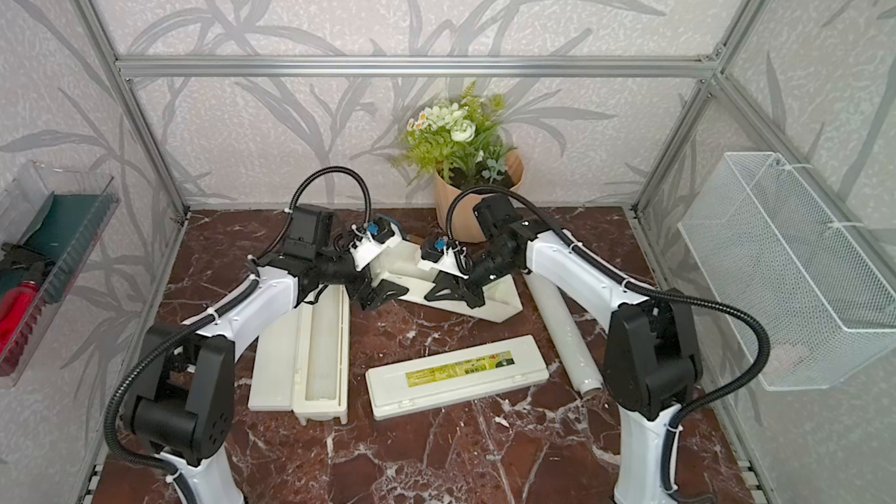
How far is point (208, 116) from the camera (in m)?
1.06
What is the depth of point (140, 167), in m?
1.10
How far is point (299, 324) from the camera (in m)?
0.93
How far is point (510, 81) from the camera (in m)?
1.02
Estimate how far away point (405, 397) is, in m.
0.89
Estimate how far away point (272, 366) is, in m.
0.87
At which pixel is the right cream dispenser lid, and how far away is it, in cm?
(477, 371), 91.5 cm
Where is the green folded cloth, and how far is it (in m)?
(85, 215), 0.714 m
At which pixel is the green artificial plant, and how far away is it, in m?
(466, 138), 0.938 m
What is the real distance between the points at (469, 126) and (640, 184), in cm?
55.5
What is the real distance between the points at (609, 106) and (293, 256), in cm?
77.6
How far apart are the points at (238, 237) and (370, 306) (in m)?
0.52
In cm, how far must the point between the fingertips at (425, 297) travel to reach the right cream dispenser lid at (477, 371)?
17.5
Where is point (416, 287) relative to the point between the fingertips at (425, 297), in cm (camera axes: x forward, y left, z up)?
-3.2, 1.9, 2.2
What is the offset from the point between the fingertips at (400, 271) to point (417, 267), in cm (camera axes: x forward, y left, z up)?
-7.9, -2.7, 1.0
